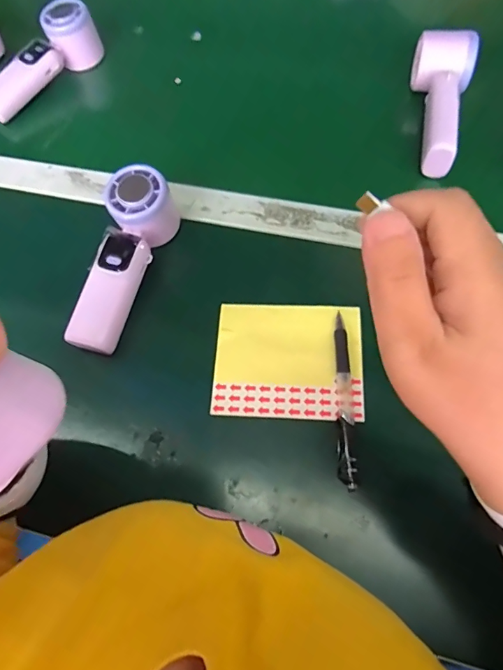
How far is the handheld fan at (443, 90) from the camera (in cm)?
44.4
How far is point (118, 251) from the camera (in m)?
0.36
